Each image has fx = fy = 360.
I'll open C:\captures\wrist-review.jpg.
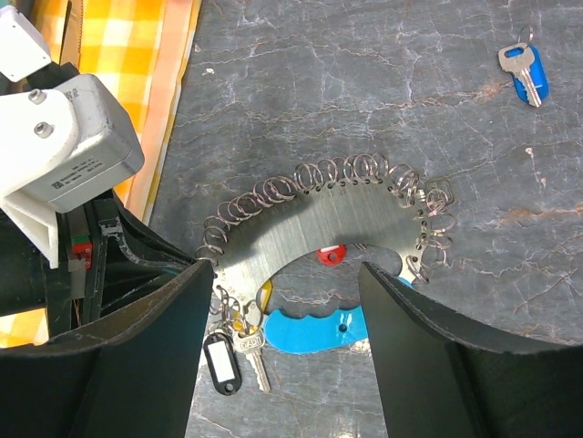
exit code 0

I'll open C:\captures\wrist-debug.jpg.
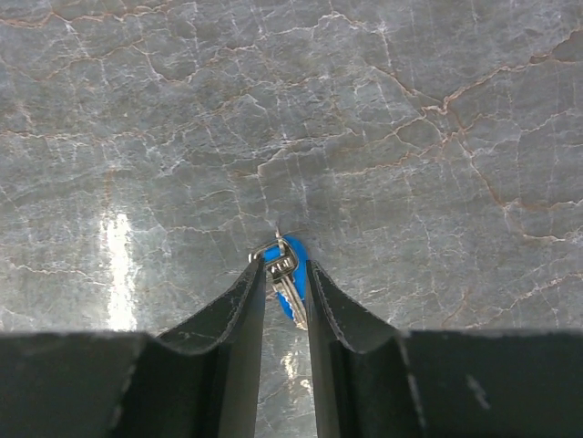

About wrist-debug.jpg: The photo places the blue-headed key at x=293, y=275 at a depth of 19.2 centimetres.
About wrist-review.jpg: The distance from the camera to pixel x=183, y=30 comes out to 31.1 centimetres.
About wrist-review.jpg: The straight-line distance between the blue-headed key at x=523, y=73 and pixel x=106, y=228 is 31.1 centimetres.
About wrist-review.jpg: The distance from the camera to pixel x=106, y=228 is 17.1 centimetres.
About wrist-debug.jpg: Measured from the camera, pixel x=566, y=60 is 19.3 centimetres away.
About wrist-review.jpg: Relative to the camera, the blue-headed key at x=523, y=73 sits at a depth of 27.2 centimetres.
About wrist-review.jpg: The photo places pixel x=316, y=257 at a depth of 27.9 centimetres.
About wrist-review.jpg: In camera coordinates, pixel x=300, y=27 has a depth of 30.3 centimetres.
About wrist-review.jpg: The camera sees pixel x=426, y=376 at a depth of 7.9 centimetres.
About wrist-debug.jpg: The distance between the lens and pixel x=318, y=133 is 18.8 centimetres.
